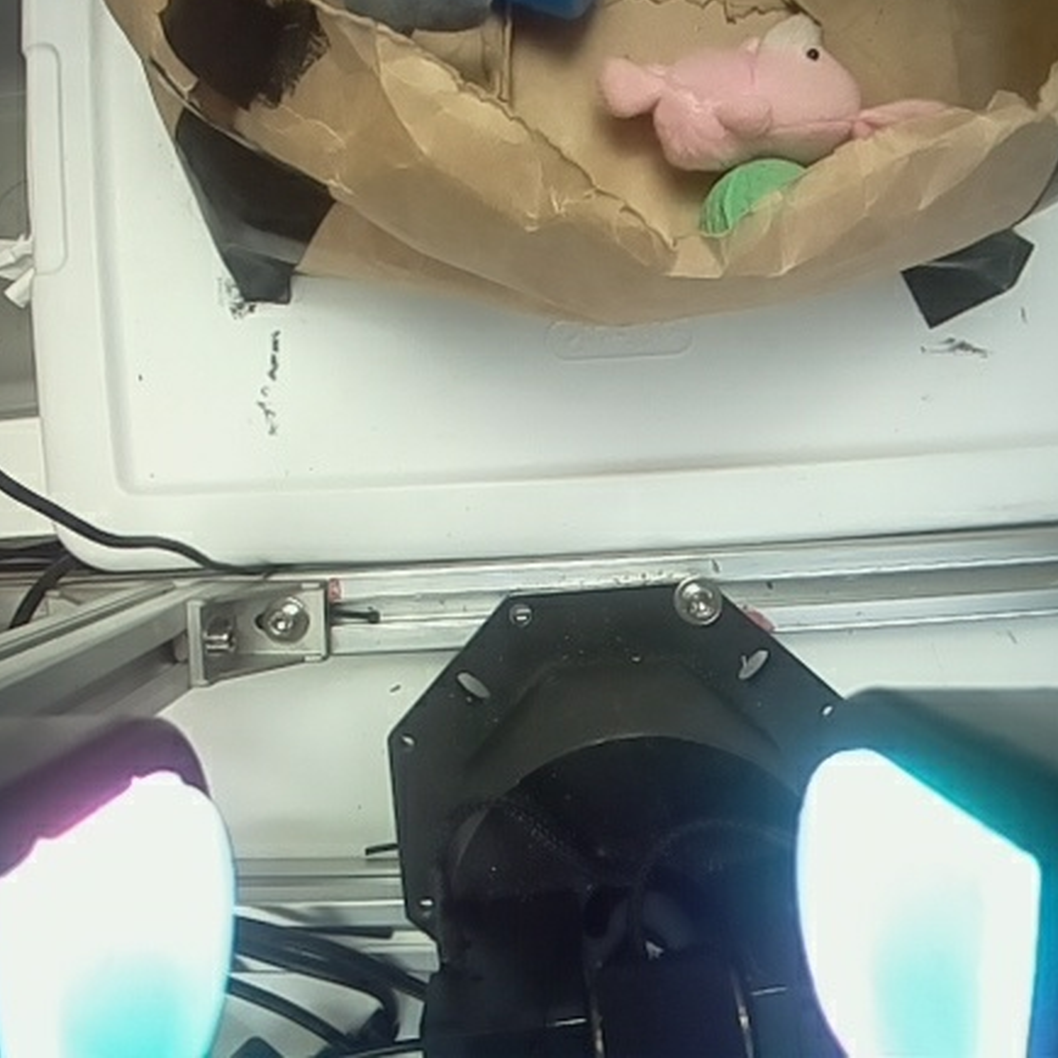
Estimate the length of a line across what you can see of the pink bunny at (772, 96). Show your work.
True size ≈ 3.8 cm
Edge pixels: (759, 39), (788, 160)
Size in pixels = √((788 − 759)² + (160 − 39)²) = 124 px
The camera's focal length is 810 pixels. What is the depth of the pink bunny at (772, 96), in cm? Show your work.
Distance from the camera = focal length × true size / size in pixels = 810 × 3.8 / 124 = 24.8 cm
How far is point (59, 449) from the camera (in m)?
0.32
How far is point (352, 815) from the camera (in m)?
0.31
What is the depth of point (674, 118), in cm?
24.5
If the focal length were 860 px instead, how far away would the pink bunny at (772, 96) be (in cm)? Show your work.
Distance from the camera = focal length × true size / size in pixels = 860 × 3.8 / 124 = 26.4 cm
